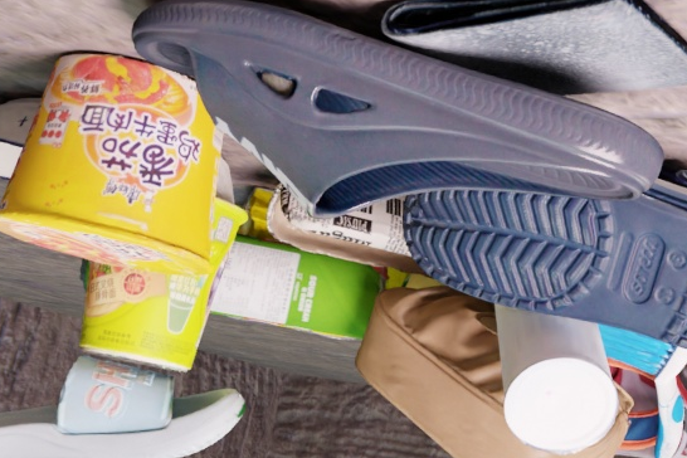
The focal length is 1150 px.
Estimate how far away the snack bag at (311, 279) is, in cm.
105.8
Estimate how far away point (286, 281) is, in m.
0.887
